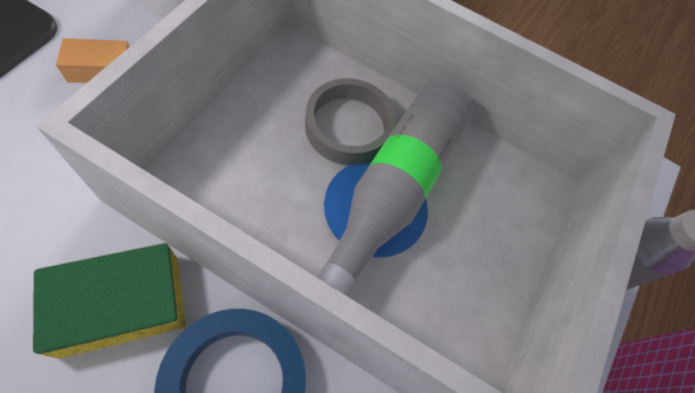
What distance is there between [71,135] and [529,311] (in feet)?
1.295

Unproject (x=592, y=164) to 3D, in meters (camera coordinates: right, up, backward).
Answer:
(0.248, 0.033, -0.455)

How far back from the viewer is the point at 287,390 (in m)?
0.341

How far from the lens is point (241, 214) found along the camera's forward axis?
42.0 cm

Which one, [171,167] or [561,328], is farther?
[171,167]

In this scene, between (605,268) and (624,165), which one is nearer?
(605,268)

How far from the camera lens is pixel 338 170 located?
0.453 m

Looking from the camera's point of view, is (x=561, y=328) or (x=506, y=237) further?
(x=506, y=237)

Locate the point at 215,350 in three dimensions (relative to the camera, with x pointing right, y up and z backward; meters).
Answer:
(-0.108, -0.127, -0.369)

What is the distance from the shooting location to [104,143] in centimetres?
35.5

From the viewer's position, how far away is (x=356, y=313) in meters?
0.277

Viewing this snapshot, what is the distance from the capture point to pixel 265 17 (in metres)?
0.476

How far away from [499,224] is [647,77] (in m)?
1.398

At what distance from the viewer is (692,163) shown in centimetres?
134.7

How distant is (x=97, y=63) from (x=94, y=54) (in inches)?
0.48

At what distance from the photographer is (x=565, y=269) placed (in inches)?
15.03

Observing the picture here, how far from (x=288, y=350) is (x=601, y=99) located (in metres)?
0.342
